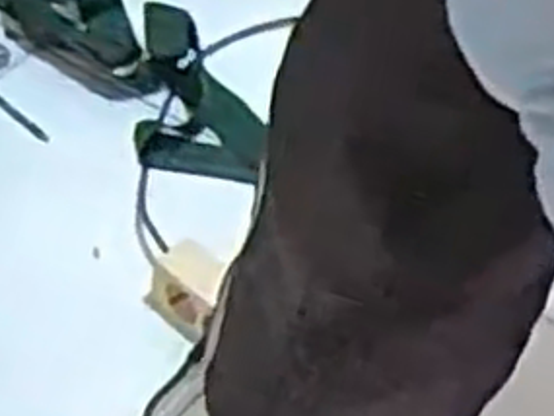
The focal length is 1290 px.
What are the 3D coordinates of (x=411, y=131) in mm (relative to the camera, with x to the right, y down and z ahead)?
(68, -39, 680)

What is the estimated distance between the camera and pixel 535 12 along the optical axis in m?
0.382

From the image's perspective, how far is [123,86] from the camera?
1.262 metres

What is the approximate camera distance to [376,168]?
0.672 meters

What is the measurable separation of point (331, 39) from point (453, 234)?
5.66 inches

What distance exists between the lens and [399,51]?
0.662 meters

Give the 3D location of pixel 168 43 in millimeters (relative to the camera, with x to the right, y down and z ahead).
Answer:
(-104, -157, 1236)

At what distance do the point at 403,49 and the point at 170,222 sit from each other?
53.1 centimetres

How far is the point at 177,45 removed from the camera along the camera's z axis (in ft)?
4.080

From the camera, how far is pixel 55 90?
1.258 m

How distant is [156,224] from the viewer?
1156 mm

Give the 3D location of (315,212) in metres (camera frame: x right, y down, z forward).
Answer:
(0.019, 0.003, 0.657)

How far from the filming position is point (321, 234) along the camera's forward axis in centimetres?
66.3

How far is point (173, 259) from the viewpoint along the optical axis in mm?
1062
